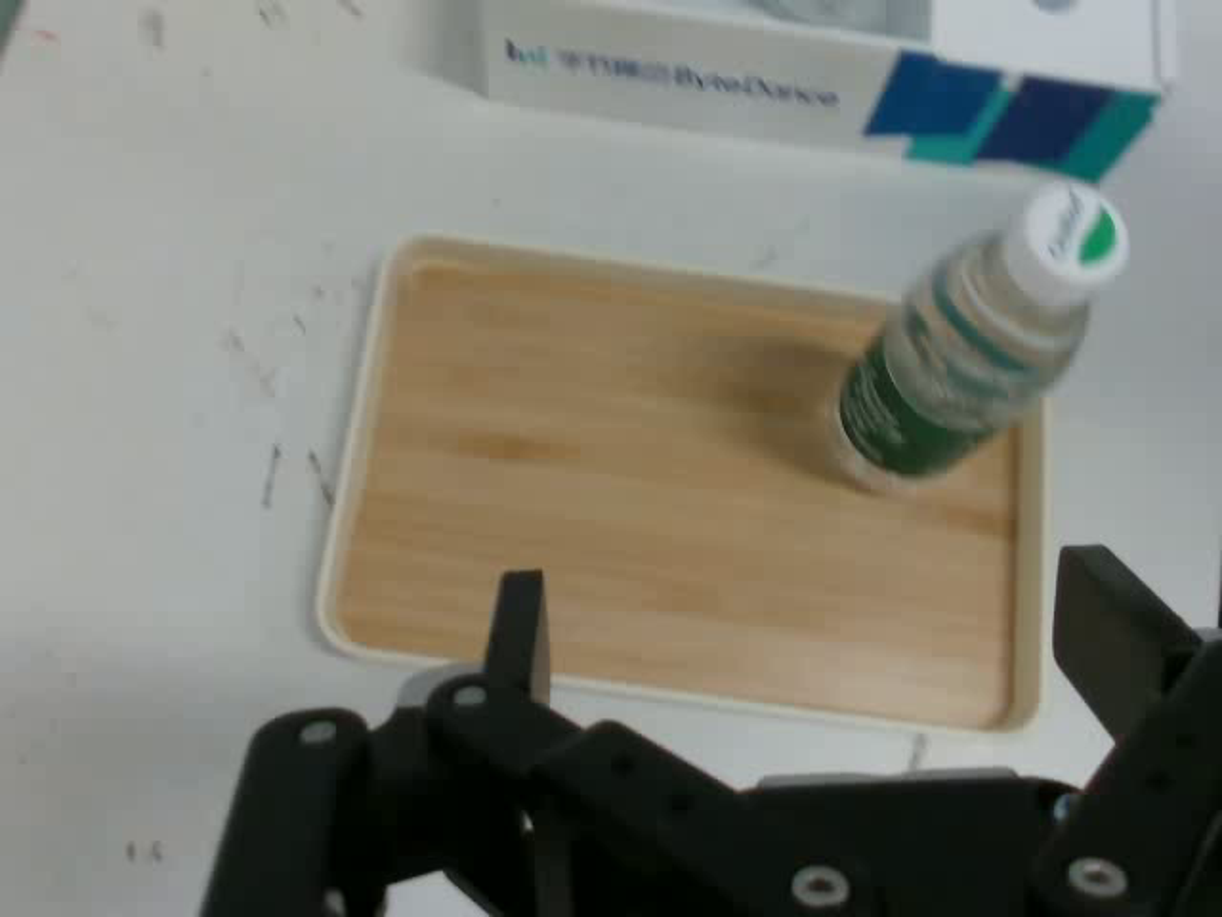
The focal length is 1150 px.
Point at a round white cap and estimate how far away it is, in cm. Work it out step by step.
Position in the image: (1066, 247)
Opposite edges: (1025, 206), (1104, 286)
Size in the image = √((1104 - 1025)² + (286 - 206)²) = 112 px
Real size ≈ 3.5 cm
Distance from the camera = focal length × real size / size in the image = 1150 × 3.5 / 112 = 35.9 cm
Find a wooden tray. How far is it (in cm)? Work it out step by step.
Position in the image: (600, 425)
Opposite edges: (348, 440), (1039, 531)
Size in the image = √((1039 - 348)² + (531 - 440)²) = 697 px
Real size ≈ 30.2 cm
Distance from the camera = focal length × real size / size in the image = 1150 × 30.2 / 697 = 49.8 cm
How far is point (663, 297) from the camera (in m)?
0.529
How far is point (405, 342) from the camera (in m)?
0.513
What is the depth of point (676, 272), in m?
0.521
